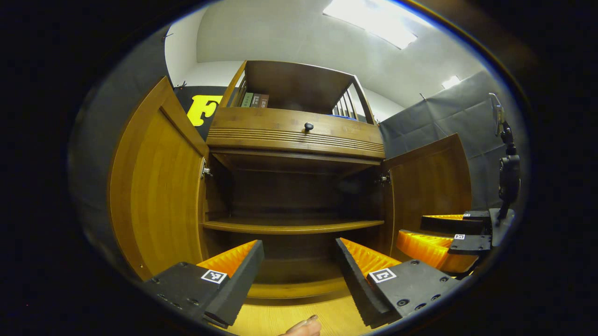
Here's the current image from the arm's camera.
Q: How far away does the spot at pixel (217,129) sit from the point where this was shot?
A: 35 cm.
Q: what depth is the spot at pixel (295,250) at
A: 64 cm.
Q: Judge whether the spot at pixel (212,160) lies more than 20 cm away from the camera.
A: Yes.
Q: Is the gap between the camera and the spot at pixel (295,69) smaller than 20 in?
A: No.
